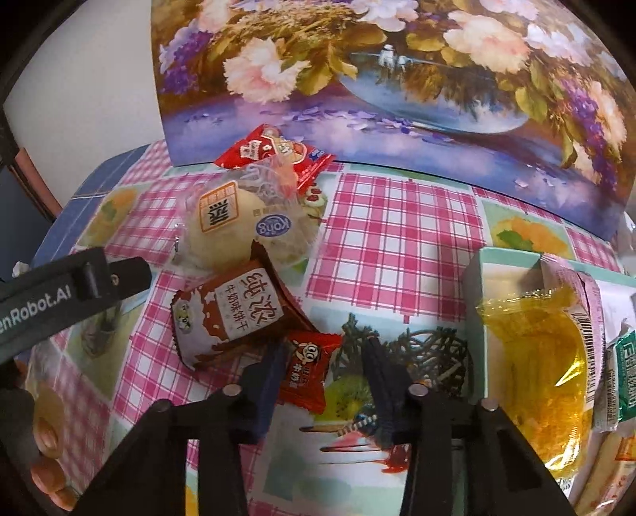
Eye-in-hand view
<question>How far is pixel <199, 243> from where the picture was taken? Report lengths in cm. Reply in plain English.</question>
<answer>Roughly 13.7 centimeters.</answer>
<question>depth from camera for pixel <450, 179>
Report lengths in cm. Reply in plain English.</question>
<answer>19.0 centimeters, roughly.</answer>
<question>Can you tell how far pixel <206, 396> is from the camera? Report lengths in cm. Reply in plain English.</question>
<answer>I'd say 12.0 centimeters.</answer>
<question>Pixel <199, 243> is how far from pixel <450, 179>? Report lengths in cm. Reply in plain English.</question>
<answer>Around 21.4 centimeters.</answer>
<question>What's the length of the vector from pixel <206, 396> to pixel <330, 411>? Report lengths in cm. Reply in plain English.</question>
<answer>Just about 7.3 centimeters.</answer>
